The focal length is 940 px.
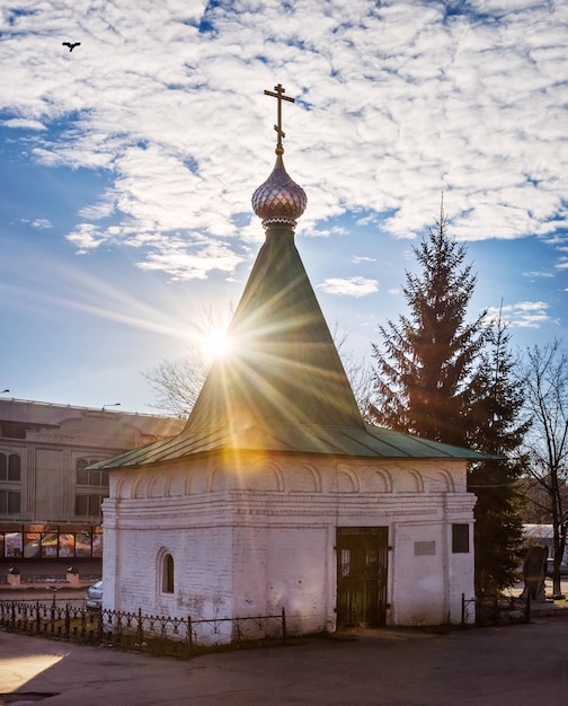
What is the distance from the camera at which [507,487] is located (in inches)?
965

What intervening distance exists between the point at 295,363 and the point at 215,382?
1843 mm

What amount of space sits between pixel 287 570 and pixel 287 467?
1.75 metres

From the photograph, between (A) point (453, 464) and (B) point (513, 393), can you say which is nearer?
(A) point (453, 464)

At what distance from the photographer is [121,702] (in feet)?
34.9

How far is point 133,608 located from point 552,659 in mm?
8399

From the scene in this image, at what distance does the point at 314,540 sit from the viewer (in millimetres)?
16391

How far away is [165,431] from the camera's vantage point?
162 feet

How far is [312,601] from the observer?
53.1ft

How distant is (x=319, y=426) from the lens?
17922 millimetres

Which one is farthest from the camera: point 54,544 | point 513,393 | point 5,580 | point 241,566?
point 54,544

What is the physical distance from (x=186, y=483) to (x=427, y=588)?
486 centimetres

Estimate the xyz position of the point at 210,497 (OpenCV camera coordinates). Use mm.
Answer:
(-1278, 2507, 16234)

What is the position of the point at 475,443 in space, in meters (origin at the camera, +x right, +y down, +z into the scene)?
(5.14, 2.44, 25.25)

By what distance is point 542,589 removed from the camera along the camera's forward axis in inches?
904

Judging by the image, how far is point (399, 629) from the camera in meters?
16.6

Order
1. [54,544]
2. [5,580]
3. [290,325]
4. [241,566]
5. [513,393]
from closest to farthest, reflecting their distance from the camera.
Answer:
[241,566] → [290,325] → [513,393] → [5,580] → [54,544]

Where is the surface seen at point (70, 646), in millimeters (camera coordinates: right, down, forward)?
(-3576, 4916, 15703)

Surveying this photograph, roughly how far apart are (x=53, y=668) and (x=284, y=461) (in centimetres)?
516

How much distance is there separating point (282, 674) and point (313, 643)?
2.93 metres

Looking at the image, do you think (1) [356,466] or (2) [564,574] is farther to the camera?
(2) [564,574]

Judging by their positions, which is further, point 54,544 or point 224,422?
point 54,544

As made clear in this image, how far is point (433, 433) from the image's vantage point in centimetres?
2527
